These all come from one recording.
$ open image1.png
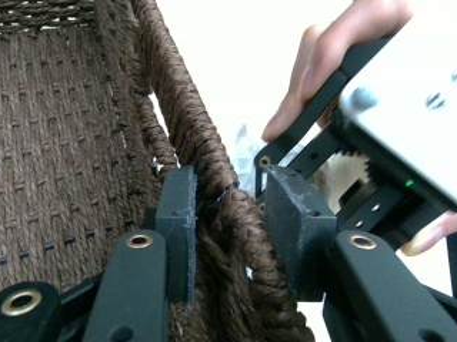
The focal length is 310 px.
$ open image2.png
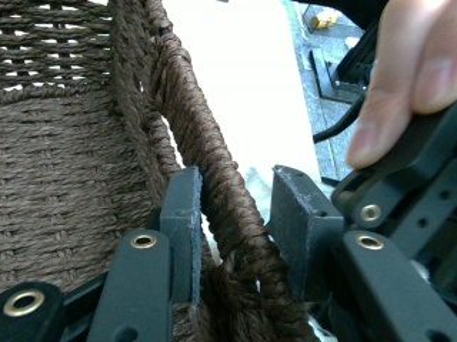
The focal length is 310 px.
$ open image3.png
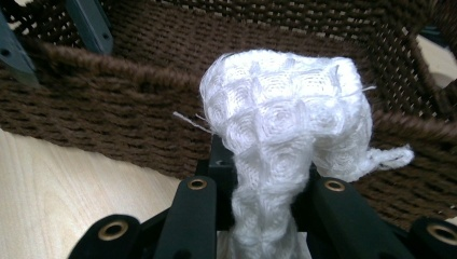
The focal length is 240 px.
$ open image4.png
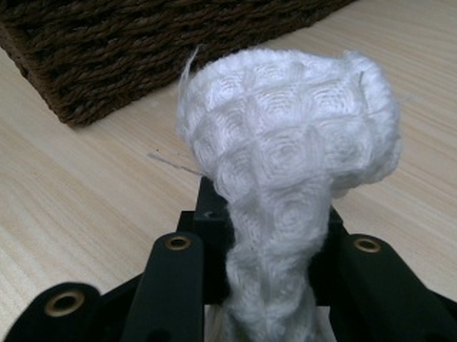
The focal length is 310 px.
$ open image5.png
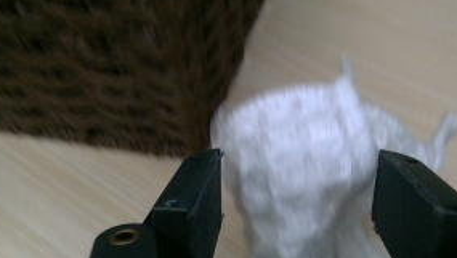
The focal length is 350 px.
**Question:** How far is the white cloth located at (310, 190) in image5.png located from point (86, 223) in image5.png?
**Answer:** about 109 mm

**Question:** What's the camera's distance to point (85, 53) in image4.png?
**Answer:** about 152 mm

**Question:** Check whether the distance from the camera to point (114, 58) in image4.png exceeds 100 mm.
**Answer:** yep

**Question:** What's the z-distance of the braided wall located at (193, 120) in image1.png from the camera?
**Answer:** about 105 mm

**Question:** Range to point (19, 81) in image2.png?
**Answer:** about 209 mm

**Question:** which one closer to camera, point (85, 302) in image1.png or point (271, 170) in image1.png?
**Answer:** point (85, 302) in image1.png

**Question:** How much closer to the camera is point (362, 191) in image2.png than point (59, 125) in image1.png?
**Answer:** 115 mm

